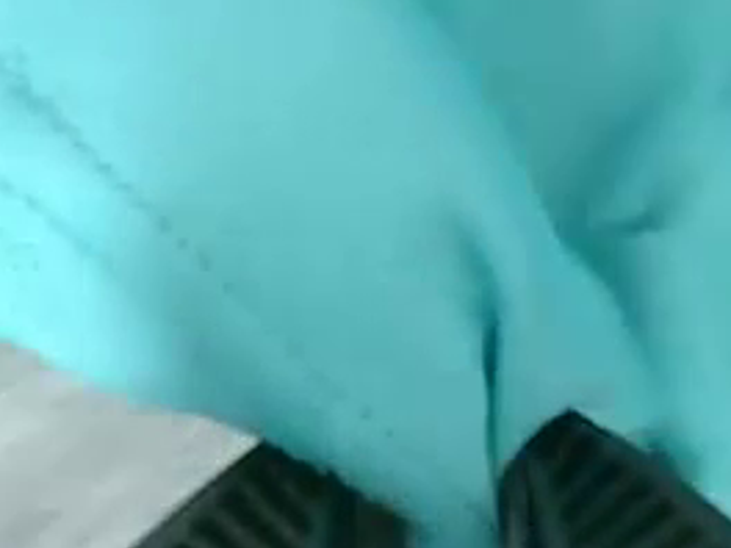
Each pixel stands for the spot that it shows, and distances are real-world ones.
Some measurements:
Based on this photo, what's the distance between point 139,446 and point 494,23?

4.2 inches.

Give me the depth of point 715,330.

8.0 inches.

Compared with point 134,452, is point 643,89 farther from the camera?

Nope.

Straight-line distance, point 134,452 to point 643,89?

4.7 inches.

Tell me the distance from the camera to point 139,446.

9.8 inches.

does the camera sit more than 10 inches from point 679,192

Nope.

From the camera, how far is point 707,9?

7.7 inches.

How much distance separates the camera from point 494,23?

7.9 inches.

